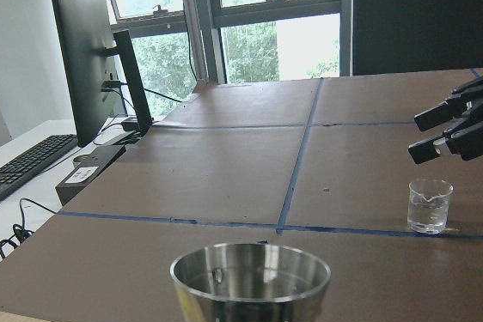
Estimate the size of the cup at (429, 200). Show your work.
Real size ≈ 7.0 cm
Edge pixels: (428, 234), (431, 180)
Size in pixels = sqrt((431 - 428)^2 + (234 - 180)^2) = 54 px
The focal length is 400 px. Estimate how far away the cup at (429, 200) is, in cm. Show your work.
Depth = focal length * real size / size in pixels = 400 * 7.0 / 54 = 51.9 cm
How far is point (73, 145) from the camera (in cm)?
130.3
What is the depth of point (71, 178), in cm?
92.2
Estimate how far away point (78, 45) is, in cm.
84.3
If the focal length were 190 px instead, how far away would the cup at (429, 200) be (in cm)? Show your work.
Depth = focal length * real size / size in pixels = 190 * 7.0 / 54 = 24.6 cm
